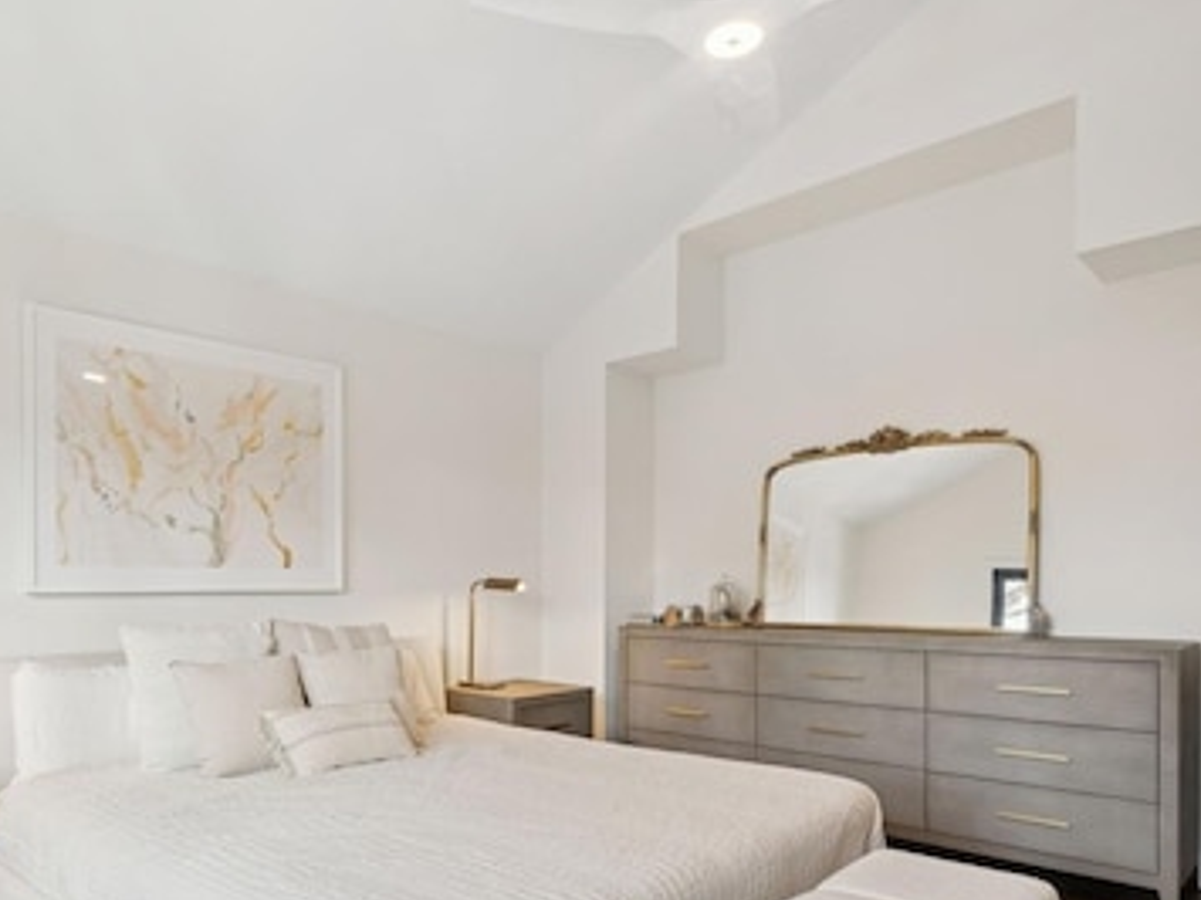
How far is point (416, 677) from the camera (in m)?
3.834
